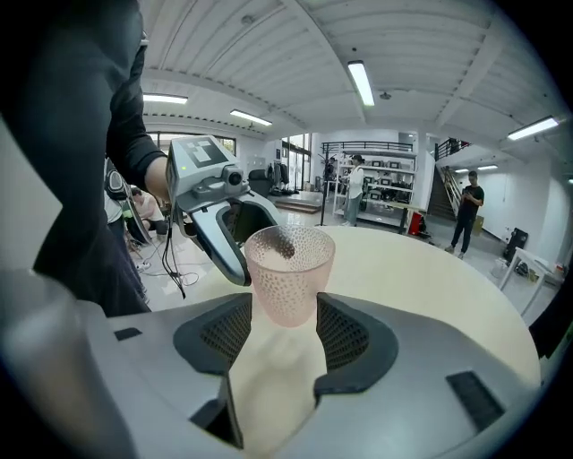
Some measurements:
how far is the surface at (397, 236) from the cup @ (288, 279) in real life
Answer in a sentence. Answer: The distance separating the cup @ (288, 279) and the surface at (397, 236) is roughly 70.3 centimetres.
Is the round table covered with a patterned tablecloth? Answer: No, the tabletop is bare.
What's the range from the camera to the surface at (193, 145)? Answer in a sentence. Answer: The surface at (193, 145) appears at a camera distance of 12.9 centimetres.
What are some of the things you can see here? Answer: A cup, a round table, gripper devices, people, shelves, stairs and ceiling lights.
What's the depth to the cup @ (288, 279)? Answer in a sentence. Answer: Relative to the camera, the cup @ (288, 279) sits at a depth of 9.6 centimetres.
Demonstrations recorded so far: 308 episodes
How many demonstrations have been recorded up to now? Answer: 308 episodes
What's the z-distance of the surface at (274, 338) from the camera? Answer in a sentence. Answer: From the lens, the surface at (274, 338) is about 17.7 centimetres away.
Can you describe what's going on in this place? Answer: In a bright, white-walled workshop-like room, a pinkish translucent cup is held near the gripper jaws above a pale round table. Someone in dark clothes on the left is holding another gripper device by the cup. Other people, shelves and a staircase can be seen in the background.
